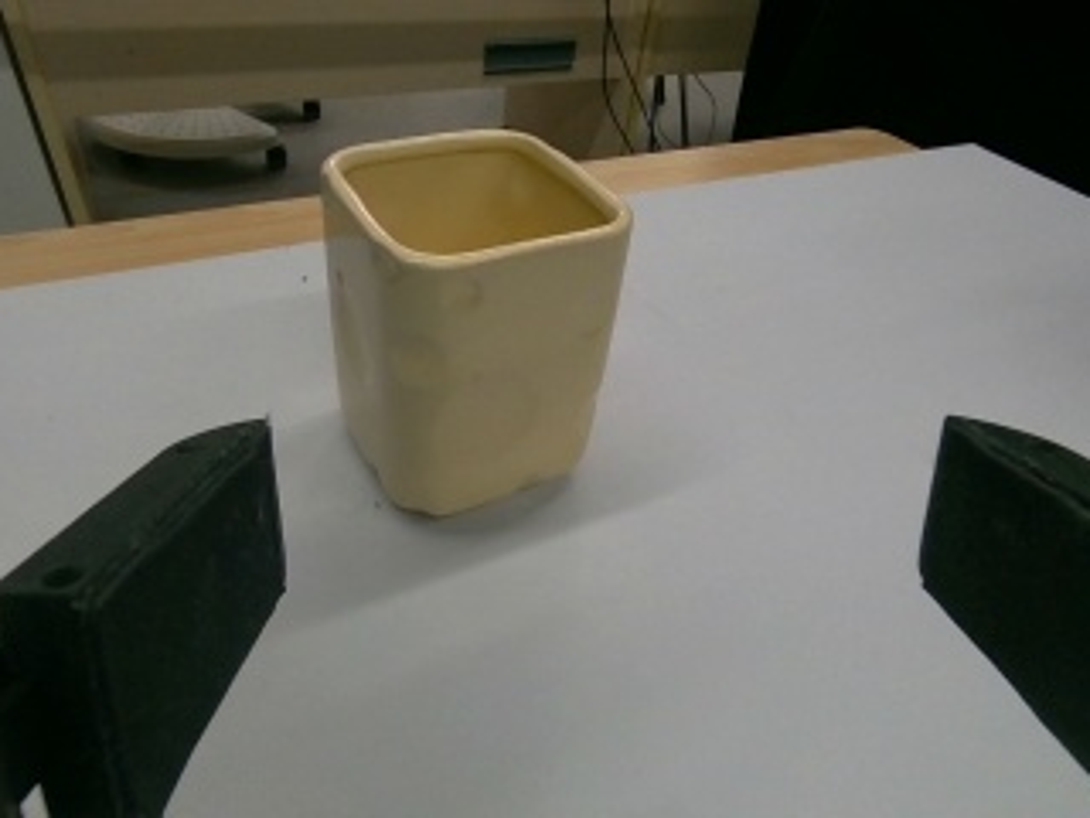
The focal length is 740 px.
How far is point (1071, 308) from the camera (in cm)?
43.6
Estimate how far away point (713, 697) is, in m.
0.224
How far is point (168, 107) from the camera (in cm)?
126.9
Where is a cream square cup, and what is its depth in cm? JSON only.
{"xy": [478, 230], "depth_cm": 28.3}
